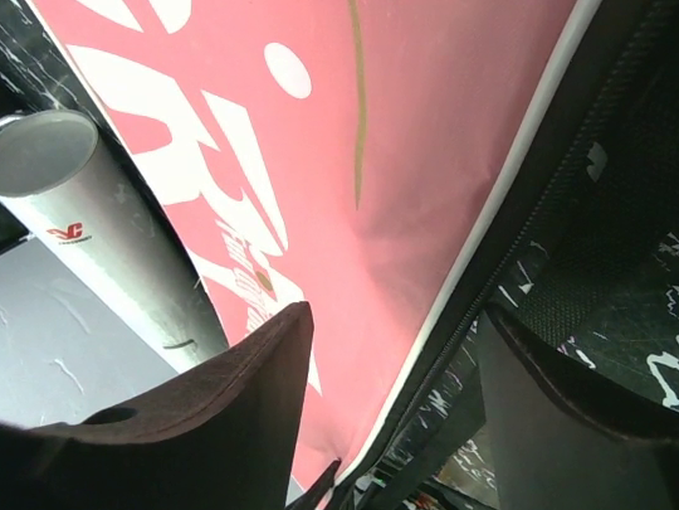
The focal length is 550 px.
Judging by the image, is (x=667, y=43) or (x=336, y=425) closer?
(x=667, y=43)

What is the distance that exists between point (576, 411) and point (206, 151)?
0.569 ft

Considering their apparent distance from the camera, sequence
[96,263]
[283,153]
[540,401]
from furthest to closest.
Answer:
[96,263]
[283,153]
[540,401]

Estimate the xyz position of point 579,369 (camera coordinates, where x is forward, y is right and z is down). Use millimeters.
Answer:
(92, 42, 20)

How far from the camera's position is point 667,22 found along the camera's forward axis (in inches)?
3.16

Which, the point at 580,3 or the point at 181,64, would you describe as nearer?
the point at 580,3

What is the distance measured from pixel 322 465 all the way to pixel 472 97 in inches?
11.32

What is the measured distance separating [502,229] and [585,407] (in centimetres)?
6.8

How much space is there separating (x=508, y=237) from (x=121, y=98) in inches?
6.67

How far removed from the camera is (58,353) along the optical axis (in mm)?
762

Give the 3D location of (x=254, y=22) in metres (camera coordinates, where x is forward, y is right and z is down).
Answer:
(0.140, -0.021, -0.059)

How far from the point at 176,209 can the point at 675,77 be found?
234 mm

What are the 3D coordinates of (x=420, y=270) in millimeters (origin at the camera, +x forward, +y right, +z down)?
(164, 25, 5)

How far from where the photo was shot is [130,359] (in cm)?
80.3

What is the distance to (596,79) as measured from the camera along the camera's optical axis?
9.3 cm

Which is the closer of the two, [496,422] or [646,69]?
[646,69]

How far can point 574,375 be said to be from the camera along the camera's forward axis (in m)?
0.088

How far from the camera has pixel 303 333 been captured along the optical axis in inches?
5.32

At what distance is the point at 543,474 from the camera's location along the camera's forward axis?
0.078 meters

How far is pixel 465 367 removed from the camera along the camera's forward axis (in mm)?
248

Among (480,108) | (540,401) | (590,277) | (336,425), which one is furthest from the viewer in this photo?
(336,425)

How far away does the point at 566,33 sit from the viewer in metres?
0.087

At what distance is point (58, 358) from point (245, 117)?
70.0cm
